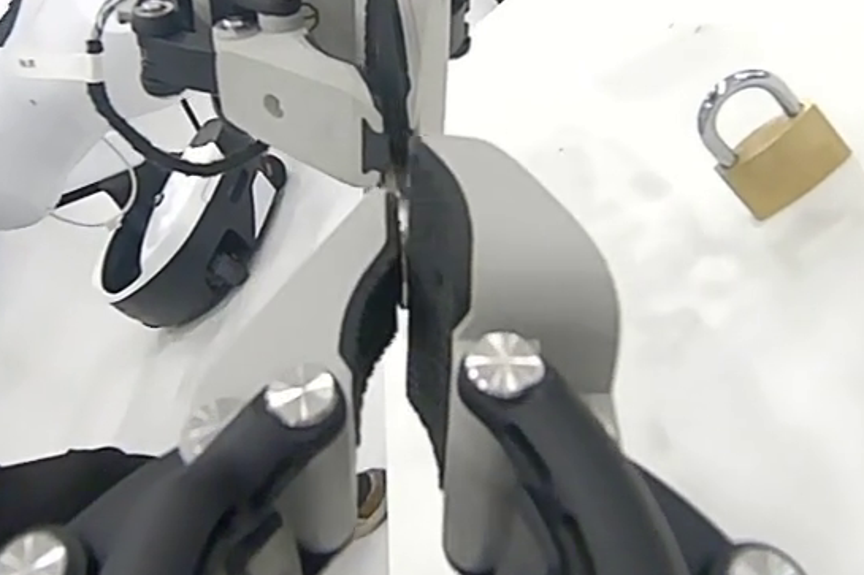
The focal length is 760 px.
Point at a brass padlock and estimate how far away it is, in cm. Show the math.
Location: (776, 157)
Edges: (718, 171), (807, 103)
Size in pixels = √((807 − 718)² + (171 − 103)²) = 112 px
Real size ≈ 4.1 cm
Distance = focal length × real size / size in pixels = 760 × 4.1 / 112 = 27.8 cm
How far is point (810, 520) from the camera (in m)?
0.23
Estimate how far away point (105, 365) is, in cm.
257.4
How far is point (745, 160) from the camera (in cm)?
29.7
